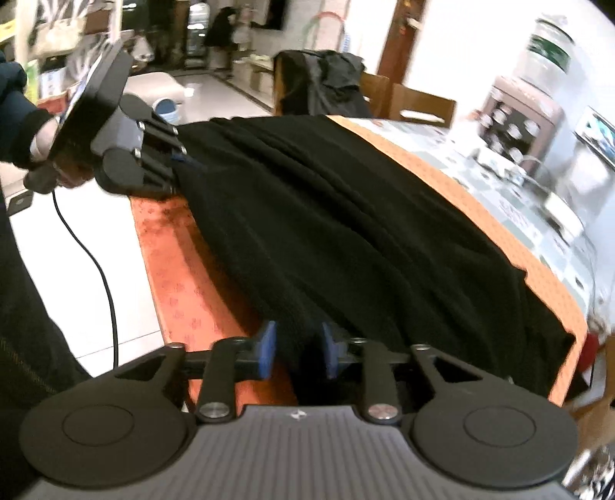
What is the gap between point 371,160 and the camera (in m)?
0.522

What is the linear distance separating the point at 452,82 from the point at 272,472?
1505 millimetres

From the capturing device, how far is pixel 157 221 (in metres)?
0.331

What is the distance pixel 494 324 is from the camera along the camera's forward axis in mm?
280

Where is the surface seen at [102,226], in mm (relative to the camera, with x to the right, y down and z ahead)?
(-1105, -183, 1308)

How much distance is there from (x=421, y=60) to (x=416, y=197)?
47.31 inches

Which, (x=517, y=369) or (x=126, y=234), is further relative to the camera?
(x=126, y=234)

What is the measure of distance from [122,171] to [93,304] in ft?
3.752

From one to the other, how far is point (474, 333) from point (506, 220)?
16.92 inches

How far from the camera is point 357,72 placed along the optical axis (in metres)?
0.841

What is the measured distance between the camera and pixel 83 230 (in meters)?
1.262

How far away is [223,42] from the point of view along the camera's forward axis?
11.954ft

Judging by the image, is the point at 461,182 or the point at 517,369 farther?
the point at 461,182

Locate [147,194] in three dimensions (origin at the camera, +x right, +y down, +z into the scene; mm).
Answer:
(-139, -59, 228)

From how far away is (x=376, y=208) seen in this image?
390mm

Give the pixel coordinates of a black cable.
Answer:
(103, 277)

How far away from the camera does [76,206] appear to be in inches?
54.27

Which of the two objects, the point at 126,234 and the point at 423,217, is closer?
the point at 423,217
